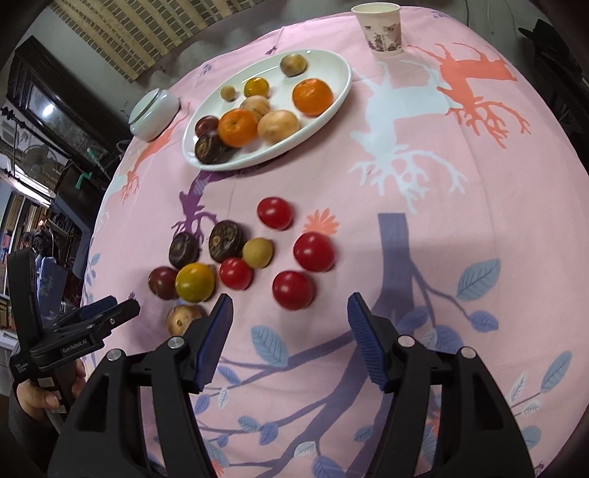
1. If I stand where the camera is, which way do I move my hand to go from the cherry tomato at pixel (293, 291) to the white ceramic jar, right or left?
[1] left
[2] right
1
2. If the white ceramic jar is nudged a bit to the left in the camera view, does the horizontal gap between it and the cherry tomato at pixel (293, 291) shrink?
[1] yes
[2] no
2
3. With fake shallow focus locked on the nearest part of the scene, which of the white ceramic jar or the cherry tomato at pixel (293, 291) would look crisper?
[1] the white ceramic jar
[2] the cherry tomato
2
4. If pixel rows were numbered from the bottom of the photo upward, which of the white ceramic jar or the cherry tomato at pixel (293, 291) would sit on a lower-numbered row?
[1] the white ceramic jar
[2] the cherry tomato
2
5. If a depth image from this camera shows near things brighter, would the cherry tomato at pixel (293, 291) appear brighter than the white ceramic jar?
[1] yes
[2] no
1
